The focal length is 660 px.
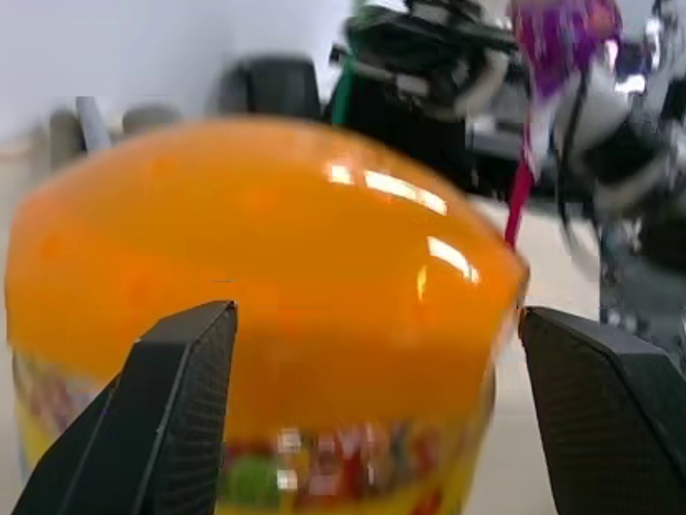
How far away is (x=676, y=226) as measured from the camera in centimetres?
42.9

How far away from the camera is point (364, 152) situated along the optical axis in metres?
0.179

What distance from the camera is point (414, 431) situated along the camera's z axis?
13.1 cm

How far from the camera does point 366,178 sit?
160 mm

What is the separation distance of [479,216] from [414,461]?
0.071m

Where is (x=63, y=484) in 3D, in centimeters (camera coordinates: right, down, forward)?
(-2.7, 2.2, 6.1)

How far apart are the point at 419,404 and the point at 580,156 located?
333 mm

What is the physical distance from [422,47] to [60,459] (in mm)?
338

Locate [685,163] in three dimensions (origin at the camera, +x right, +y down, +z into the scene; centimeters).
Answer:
(21.7, -6.0, 42.0)

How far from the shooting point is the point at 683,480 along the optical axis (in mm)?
60

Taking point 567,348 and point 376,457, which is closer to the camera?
point 567,348

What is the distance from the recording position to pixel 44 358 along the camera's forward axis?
0.130 m

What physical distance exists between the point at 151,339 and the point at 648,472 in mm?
57

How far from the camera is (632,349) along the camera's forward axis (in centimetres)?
7.8

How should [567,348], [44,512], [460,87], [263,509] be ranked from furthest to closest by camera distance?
[460,87]
[263,509]
[567,348]
[44,512]

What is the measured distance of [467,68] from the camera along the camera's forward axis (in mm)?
367

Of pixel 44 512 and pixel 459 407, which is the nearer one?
pixel 44 512
